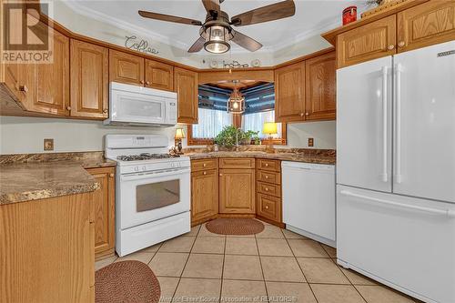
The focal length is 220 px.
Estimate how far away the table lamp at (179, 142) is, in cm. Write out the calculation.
Endpoints: (180, 127), (178, 153)
Real span ≈ 39.2 cm
Span in the image = sqrt((180 - 178)^2 + (153 - 127)^2) = 26 px
Depth = focal length * real span / span in the image = 220 * 39.2 / 26 = 331.7 cm
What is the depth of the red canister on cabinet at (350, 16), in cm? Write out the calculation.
Endpoints: (349, 6), (349, 23)
Real span ≈ 15.2 cm
Span in the image = 23 - 6 = 17 px
Depth = focal length * real span / span in the image = 220 * 15.2 / 17 = 196.7 cm
